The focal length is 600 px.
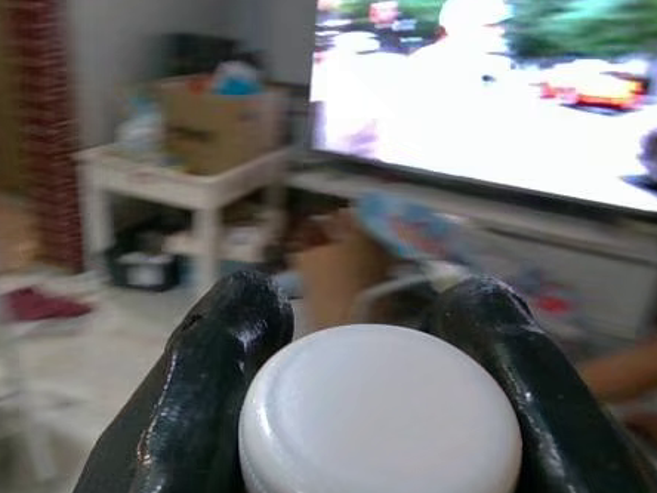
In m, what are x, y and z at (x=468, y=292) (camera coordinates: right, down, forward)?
(0.021, 0.007, 0.091)

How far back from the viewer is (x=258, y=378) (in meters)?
0.066

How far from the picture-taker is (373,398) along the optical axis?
63mm

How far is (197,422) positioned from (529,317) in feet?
0.164

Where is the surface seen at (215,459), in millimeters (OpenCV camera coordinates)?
(-12, 22, 59)

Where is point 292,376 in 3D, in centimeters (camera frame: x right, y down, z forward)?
(-0.4, 1.4, 6.4)

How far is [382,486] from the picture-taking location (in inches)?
2.18

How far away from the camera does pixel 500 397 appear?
6.6cm

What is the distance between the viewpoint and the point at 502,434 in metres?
0.061

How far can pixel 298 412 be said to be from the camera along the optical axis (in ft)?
0.199

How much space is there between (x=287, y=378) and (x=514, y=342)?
0.095ft

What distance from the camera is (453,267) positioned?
54.93 inches

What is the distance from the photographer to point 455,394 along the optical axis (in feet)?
0.211

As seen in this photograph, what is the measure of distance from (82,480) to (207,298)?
1.44 inches

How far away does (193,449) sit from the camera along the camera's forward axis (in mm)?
59

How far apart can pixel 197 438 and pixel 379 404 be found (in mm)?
19
